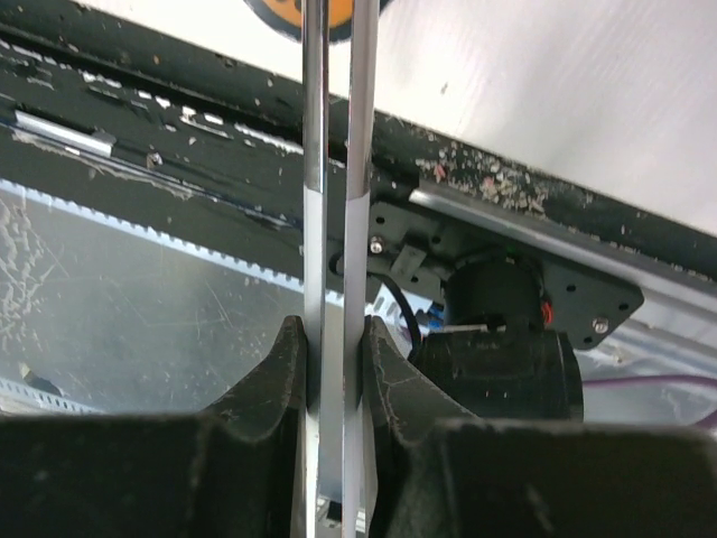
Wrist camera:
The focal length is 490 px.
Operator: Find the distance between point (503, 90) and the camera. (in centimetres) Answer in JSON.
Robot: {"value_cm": 26.7}
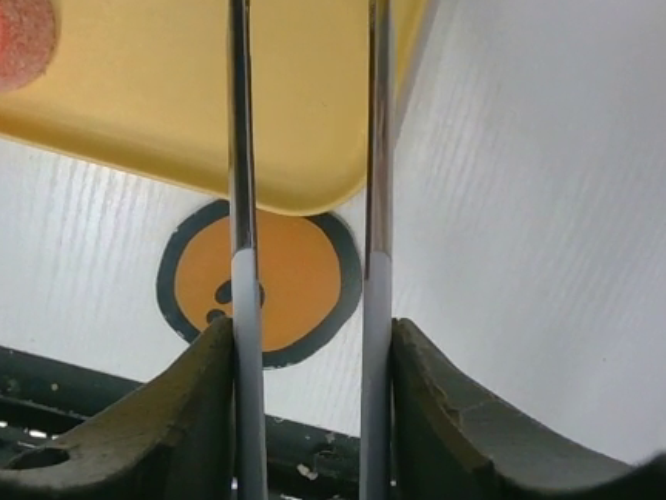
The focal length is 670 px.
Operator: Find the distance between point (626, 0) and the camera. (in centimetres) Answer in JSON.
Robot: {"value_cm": 25.3}
